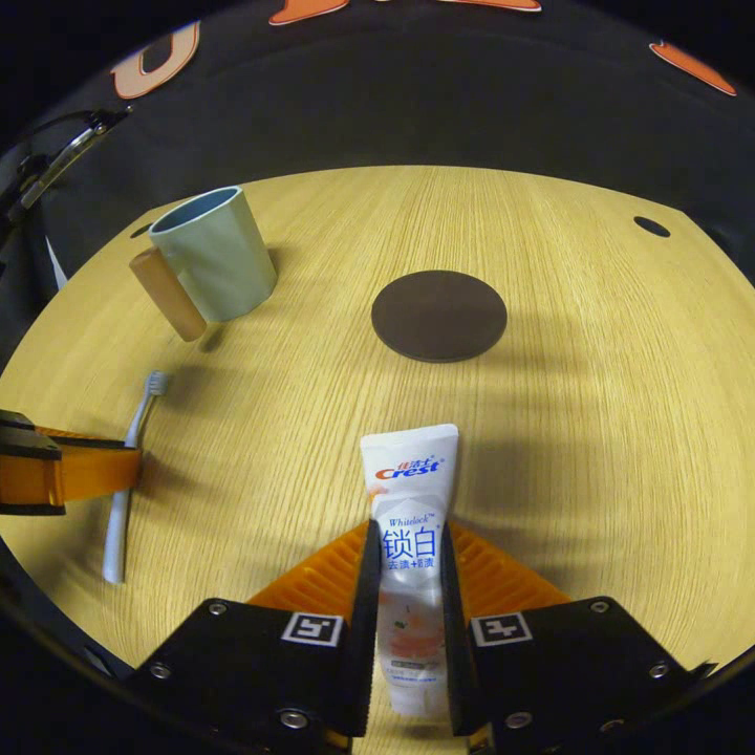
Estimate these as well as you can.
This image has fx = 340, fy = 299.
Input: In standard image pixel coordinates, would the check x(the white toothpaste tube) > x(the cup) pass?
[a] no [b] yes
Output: [b]
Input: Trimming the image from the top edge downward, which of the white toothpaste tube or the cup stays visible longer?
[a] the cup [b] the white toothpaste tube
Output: [b]
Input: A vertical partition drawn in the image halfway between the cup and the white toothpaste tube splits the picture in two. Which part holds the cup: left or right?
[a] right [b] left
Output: [b]
